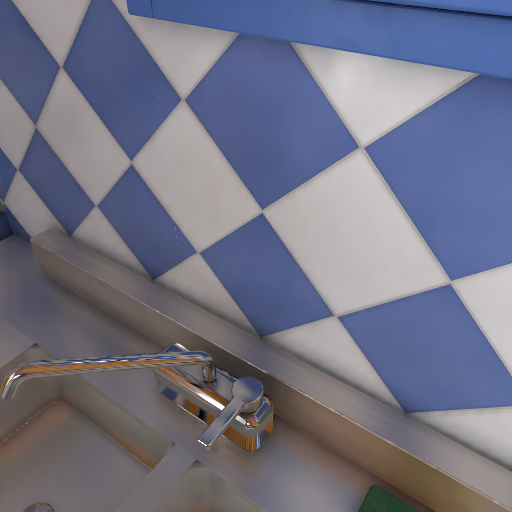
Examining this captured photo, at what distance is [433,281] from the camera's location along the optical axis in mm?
486

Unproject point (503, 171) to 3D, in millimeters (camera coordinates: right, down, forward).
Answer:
(209, -71, 389)

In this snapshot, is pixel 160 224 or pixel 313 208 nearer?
pixel 313 208

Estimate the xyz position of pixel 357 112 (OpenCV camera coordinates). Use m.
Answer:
(0.097, -0.136, 0.439)

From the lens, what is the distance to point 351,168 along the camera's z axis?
47.3 cm

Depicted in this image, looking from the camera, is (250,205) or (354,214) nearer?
(354,214)

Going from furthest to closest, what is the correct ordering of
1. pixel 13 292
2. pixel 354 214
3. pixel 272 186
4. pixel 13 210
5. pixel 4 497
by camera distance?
pixel 13 210 → pixel 13 292 → pixel 4 497 → pixel 272 186 → pixel 354 214

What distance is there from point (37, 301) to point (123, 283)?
0.736 feet

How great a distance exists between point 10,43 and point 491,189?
0.712m

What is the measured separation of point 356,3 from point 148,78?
298mm

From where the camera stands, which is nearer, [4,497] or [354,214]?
[354,214]

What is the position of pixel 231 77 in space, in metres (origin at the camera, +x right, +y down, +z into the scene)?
(-0.027, -0.194, 0.502)

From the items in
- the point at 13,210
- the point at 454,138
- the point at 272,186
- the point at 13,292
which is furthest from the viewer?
the point at 13,210

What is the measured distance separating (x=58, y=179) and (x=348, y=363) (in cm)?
60.2

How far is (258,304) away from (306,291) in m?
0.101

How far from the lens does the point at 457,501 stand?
56.5 centimetres

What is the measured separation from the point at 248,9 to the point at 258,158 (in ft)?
0.526

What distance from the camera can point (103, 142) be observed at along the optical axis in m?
0.701

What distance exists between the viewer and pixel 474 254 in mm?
443

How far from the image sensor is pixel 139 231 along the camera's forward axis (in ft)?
2.534

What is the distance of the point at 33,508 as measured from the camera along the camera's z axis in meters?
0.757

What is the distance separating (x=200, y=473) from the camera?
2.175 feet

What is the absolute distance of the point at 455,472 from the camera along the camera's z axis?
0.552 meters
